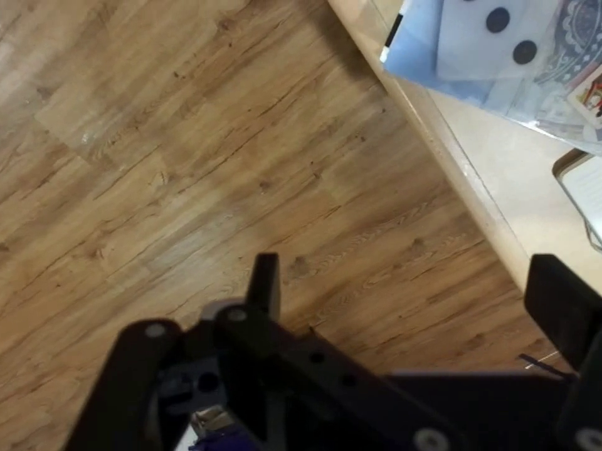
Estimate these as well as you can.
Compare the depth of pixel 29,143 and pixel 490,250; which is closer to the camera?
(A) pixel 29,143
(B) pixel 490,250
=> A
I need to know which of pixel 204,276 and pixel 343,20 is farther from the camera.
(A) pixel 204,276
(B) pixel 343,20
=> A
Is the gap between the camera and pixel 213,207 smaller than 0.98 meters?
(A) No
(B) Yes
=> A
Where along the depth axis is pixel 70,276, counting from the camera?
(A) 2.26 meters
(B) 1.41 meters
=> B
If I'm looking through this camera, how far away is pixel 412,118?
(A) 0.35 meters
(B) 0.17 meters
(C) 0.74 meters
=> A
